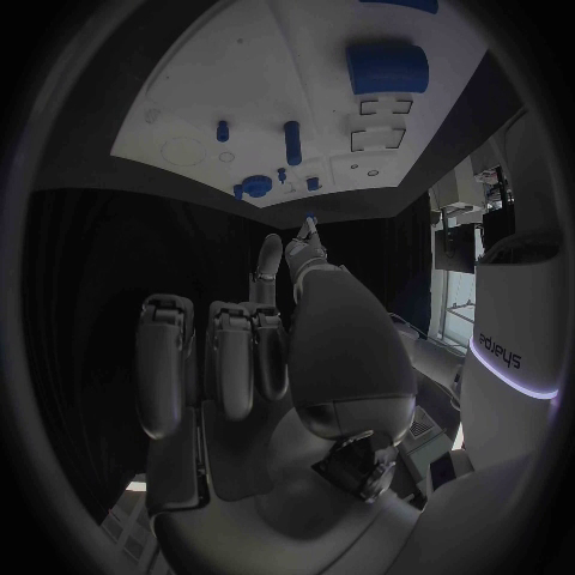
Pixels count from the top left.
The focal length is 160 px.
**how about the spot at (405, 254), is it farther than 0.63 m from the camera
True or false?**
true

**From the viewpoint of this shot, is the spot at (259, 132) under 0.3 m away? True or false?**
true

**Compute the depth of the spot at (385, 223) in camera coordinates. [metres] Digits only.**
1.076

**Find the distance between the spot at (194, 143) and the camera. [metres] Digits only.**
0.157

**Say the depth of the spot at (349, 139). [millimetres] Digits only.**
177

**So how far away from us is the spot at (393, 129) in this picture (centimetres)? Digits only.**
12.5

